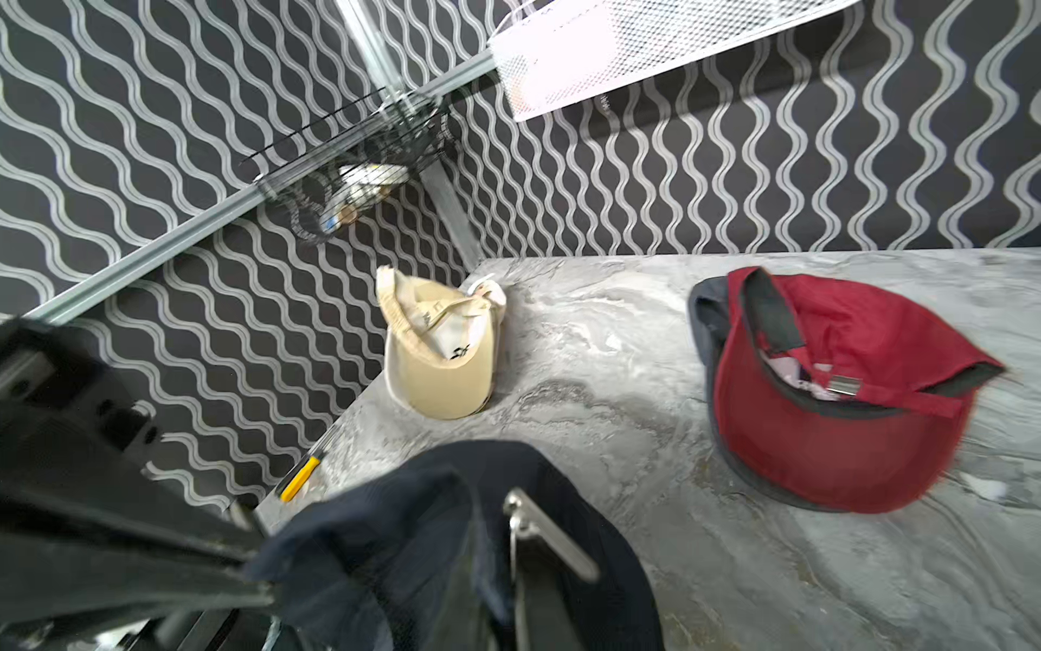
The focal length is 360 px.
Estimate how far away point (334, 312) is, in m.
0.787
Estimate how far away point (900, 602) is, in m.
0.264
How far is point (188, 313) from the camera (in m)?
0.604
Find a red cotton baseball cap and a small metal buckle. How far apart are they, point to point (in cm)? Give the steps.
Red cotton baseball cap: pixel (847, 432), depth ~ 33.1 cm
Small metal buckle: pixel (843, 385), depth ~ 35.5 cm
Gap in the image plane ~ 4.1 cm
Depth gap = 35.5 - 33.1 = 2.4 cm
Straight-line distance = sqrt(gap in the image plane**2 + depth gap**2) = sqrt(4.1**2 + 2.4**2) = 4.8 cm
